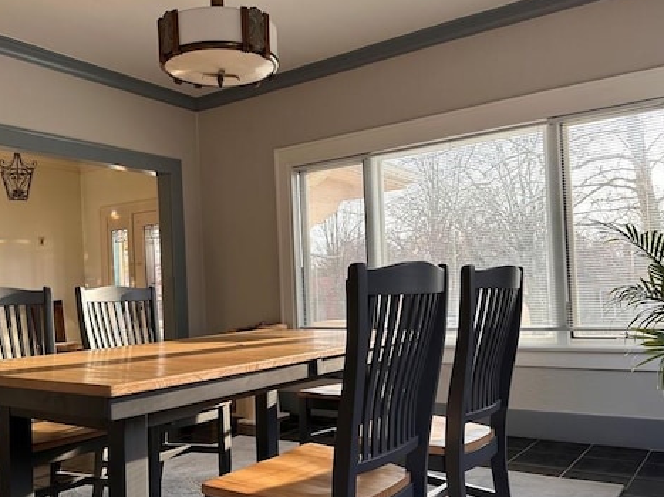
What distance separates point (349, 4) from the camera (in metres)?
3.83

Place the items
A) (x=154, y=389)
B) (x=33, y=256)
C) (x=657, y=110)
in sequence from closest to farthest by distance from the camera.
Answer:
1. (x=154, y=389)
2. (x=657, y=110)
3. (x=33, y=256)

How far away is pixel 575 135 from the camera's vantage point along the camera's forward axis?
12.5ft

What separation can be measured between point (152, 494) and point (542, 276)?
2.58 m

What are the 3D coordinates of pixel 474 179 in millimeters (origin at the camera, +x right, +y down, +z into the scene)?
(935, -452, 4158)

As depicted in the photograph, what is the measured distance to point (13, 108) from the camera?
407 cm

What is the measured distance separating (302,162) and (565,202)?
6.55 ft

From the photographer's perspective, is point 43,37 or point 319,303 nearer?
point 43,37

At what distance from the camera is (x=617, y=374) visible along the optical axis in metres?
3.55

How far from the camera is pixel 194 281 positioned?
5.32 metres

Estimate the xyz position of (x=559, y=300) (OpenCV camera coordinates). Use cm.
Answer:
(136, 31, 377)

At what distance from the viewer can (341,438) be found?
146 cm

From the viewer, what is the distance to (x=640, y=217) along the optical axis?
3.56 metres

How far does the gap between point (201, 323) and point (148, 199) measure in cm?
239

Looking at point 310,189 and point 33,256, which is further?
point 33,256

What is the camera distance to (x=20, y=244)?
6.94m

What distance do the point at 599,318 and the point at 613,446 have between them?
726mm

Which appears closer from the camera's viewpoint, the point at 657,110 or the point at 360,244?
the point at 657,110

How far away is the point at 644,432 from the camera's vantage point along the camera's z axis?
136 inches

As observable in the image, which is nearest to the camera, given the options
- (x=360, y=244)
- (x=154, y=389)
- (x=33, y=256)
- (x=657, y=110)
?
(x=154, y=389)

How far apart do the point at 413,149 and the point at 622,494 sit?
2537 millimetres

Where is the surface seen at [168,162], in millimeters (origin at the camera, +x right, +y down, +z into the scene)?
(-1375, -721, 5177)

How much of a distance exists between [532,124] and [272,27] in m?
2.11
